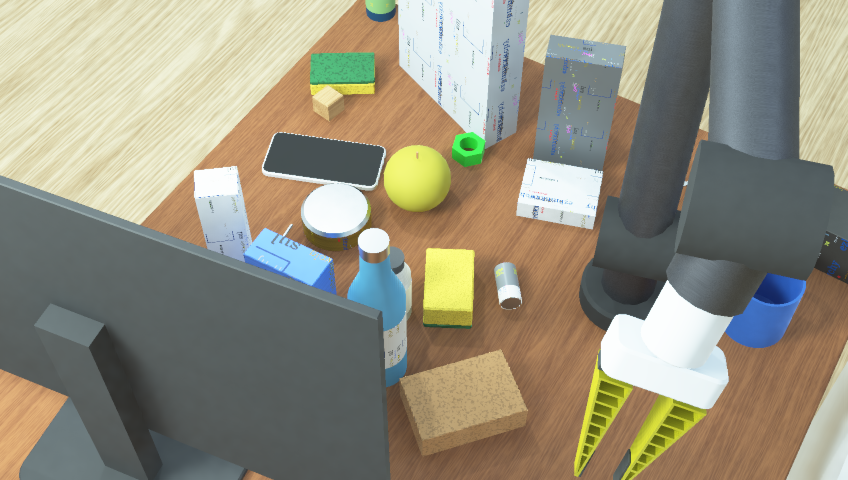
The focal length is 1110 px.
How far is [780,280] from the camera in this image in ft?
4.151

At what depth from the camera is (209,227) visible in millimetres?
1173

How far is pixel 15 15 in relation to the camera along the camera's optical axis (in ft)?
8.519

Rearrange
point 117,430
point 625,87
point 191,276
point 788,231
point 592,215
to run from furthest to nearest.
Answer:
point 625,87 > point 592,215 > point 117,430 > point 191,276 > point 788,231

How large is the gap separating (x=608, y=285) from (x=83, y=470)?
60.2 centimetres

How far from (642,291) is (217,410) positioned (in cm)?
50.2

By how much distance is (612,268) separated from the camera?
3.940 ft

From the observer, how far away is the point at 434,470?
1171 mm

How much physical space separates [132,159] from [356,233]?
3.755ft

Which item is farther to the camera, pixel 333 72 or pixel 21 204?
pixel 333 72

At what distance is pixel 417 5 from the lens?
1.408 m

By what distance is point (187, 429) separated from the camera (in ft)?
3.488

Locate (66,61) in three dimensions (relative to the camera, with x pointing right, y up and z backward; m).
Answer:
(-0.807, 0.403, -2.504)

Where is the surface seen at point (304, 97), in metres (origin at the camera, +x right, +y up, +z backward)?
(-0.162, 0.193, -1.502)

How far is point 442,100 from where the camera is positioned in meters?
1.478

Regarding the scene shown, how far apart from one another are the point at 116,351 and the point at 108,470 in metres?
0.229

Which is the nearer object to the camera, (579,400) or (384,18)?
(579,400)
